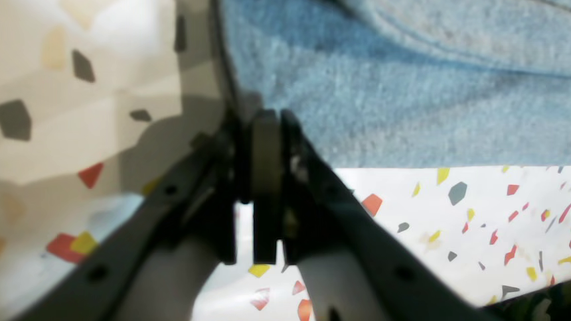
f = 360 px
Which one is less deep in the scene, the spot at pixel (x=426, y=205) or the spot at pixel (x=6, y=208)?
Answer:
the spot at pixel (x=6, y=208)
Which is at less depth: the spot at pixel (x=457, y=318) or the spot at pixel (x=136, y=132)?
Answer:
the spot at pixel (x=457, y=318)
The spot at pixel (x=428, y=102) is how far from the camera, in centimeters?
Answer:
~16.3 centimetres
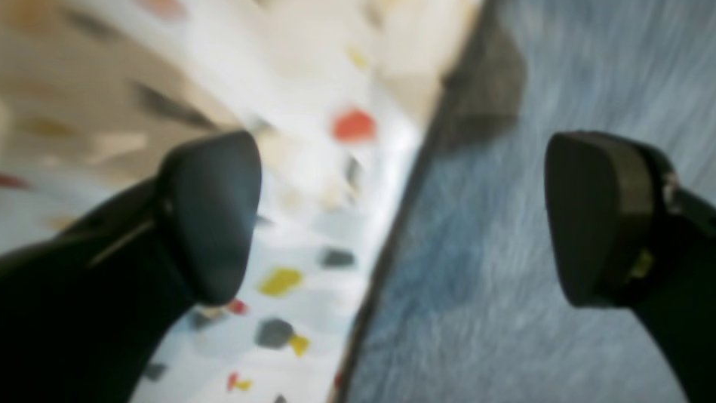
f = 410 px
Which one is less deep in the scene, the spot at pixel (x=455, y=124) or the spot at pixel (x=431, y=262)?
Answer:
the spot at pixel (x=455, y=124)
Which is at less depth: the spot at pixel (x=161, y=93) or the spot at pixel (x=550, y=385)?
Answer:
the spot at pixel (x=161, y=93)
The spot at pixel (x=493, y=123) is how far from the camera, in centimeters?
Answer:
~12.9 centimetres
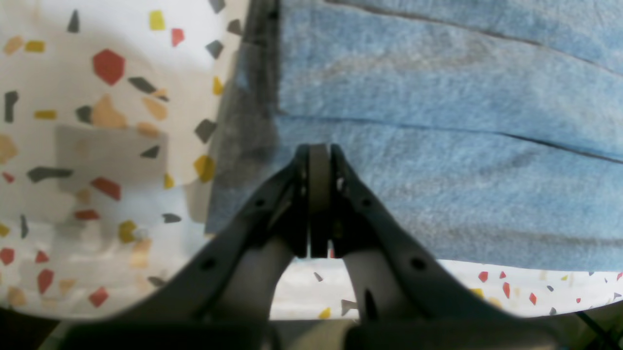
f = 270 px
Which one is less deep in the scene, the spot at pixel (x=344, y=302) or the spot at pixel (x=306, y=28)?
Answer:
the spot at pixel (x=306, y=28)
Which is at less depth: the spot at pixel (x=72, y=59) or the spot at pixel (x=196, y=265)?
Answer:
the spot at pixel (x=196, y=265)
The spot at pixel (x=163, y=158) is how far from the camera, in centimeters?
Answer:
~13.7 centimetres
